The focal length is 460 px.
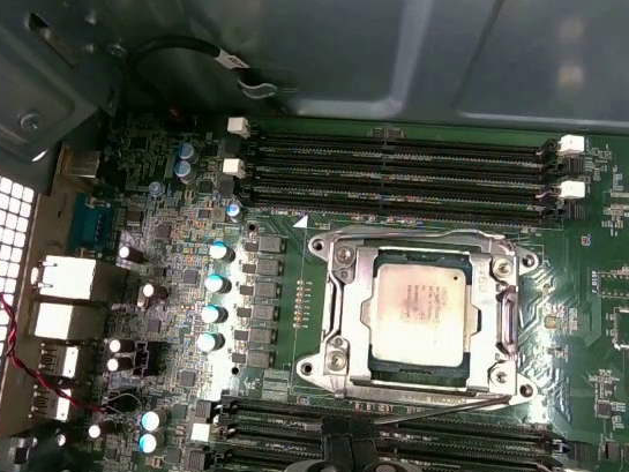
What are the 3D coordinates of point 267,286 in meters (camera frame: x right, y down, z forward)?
(-0.021, 0.023, 0.205)

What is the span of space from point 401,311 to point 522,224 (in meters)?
0.07

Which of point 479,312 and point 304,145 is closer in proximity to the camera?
point 479,312

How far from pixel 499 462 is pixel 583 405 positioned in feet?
0.14

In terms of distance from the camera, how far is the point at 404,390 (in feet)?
0.64

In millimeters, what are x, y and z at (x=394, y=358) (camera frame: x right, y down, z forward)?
(34, 52, 192)

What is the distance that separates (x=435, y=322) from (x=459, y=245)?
0.04m

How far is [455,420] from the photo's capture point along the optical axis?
0.622 ft

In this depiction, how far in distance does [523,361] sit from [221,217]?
0.15 m

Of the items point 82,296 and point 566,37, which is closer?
point 566,37

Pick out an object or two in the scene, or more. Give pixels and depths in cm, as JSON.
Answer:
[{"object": "thin metal locking lever", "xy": [440, 411], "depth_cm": 19.1}, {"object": "cpu cover", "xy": [346, 299], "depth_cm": 20.0}]

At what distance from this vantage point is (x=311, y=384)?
200 mm

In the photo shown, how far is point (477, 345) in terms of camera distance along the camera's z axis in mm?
190

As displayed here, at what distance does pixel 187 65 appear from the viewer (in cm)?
18.8

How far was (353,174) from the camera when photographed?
215 millimetres

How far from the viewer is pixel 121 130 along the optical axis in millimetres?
232

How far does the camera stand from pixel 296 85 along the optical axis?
0.21 metres

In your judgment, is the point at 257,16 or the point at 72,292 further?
the point at 72,292
